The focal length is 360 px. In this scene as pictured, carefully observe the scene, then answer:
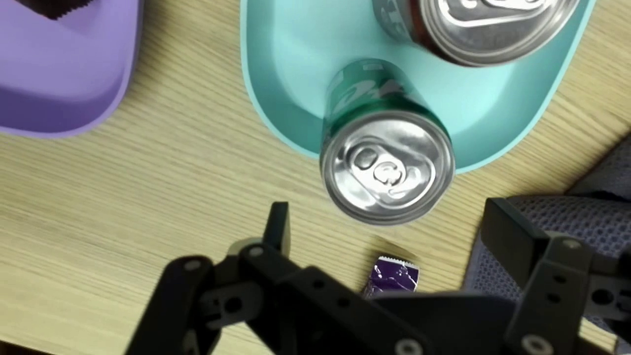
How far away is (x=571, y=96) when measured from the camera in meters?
0.243

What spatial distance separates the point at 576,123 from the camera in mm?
252

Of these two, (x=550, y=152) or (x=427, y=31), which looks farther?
(x=550, y=152)

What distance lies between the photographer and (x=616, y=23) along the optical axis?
0.224m

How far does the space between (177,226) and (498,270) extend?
264mm

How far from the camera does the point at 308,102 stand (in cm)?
24.2

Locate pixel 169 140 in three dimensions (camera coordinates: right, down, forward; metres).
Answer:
(-0.106, -0.023, 0.257)

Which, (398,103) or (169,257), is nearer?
(398,103)

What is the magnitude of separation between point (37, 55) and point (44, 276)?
19.0 centimetres

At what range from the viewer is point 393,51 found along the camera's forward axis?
0.744 feet

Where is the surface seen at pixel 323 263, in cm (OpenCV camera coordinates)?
(0.4, 7.6, 30.4)

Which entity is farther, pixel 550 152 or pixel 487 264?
pixel 487 264

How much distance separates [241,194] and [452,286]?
0.199m

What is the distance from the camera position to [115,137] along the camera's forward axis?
0.256m

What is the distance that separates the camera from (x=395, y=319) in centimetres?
7.6

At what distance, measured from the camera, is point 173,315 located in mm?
85

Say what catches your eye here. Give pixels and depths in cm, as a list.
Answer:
- dark grey cloth [586,216]: 23.4 cm
- purple wrapped bar [393,274]: 28.8 cm

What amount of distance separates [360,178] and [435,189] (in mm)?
31
